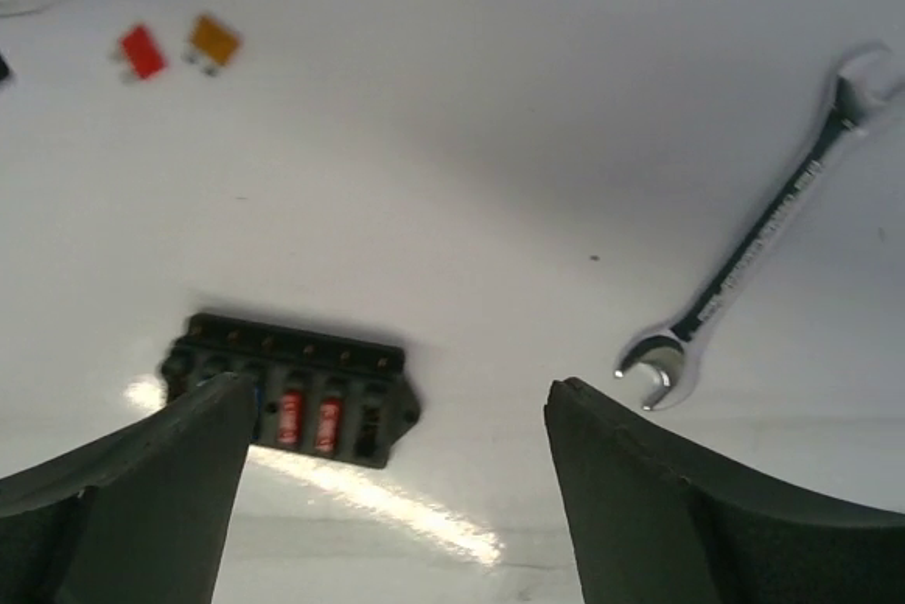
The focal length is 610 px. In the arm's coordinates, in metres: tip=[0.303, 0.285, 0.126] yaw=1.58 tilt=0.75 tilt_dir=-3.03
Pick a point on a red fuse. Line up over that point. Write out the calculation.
Red fuse: at (330, 416)
Where the gripper would land: (426, 323)
Offset right in the image ≈ -0.034 m
Offset up in the image ≈ -0.031 m
Image right, in the arm's axes = (cos(yaw), sin(yaw)) = (cos(1.58), sin(1.58)) = (-0.009, 1.000)
Image up, in the arm's axes = (-sin(yaw), cos(yaw)) = (-1.000, -0.009)
Move = offset right * image right + offset up * image up = -0.034 * (-0.009, 1.000) + (-0.031) * (-1.000, -0.009) = (0.031, -0.034) m
New position = tip + move = (0.303, 0.285) + (0.031, -0.034) = (0.334, 0.251) m
Distance to move = sqrt(0.031^2 + (-0.034)^2) = 0.046 m
Lined up before the move (within 0.02 m)? 0.046 >= 0.02, so no
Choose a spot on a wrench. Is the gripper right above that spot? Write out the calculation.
Wrench: at (868, 84)
Where the gripper would land: (426, 323)
Offset right in the image ≈ 0.165 m
Offset up in the image ≈ 0.092 m
Image right, in the arm's axes = (cos(yaw), sin(yaw)) = (cos(1.58), sin(1.58)) = (-0.009, 1.000)
Image up, in the arm's axes = (-sin(yaw), cos(yaw)) = (-1.000, -0.009)
Move = offset right * image right + offset up * image up = 0.165 * (-0.009, 1.000) + 0.092 * (-1.000, -0.009) = (-0.093, 0.164) m
New position = tip + move = (0.303, 0.285) + (-0.093, 0.164) = (0.210, 0.449) m
Distance to move = sqrt((-0.093)^2 + 0.164^2) = 0.189 m
Lined up (within 0.02 m)? 0.189 >= 0.02, so no
